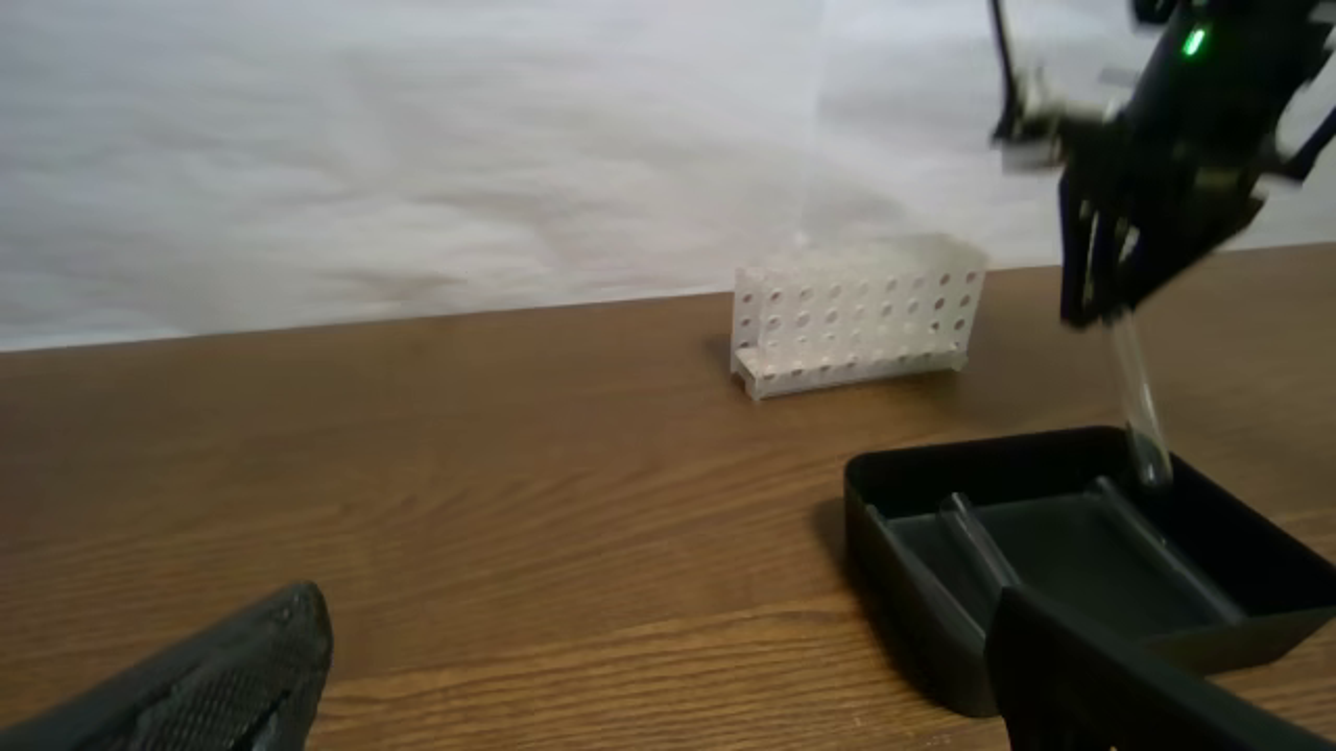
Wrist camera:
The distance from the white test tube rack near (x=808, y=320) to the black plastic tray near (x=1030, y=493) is 17.7 centimetres.
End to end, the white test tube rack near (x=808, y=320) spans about 18.5 centimetres.
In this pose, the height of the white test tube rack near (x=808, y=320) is 9.1 centimetres.
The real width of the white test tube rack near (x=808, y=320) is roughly 9.9 centimetres.
